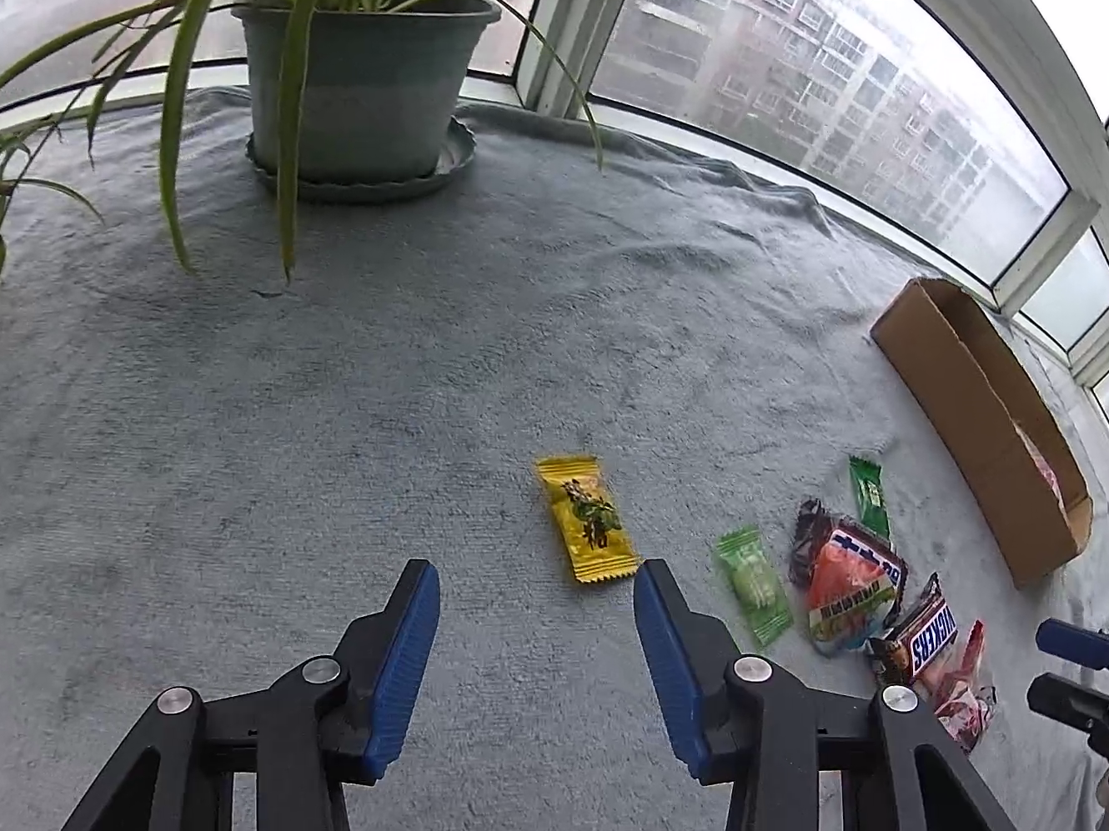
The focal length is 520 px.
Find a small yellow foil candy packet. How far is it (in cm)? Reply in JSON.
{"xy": [599, 549], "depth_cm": 17.6}
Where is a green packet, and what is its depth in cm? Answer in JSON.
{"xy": [757, 587], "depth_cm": 18.5}
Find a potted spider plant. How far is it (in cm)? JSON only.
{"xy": [359, 57], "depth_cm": 17.9}
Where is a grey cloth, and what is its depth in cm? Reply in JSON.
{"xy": [155, 478], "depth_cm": 14.5}
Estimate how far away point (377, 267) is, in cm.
23.1
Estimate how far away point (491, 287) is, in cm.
24.4
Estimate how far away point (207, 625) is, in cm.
12.7
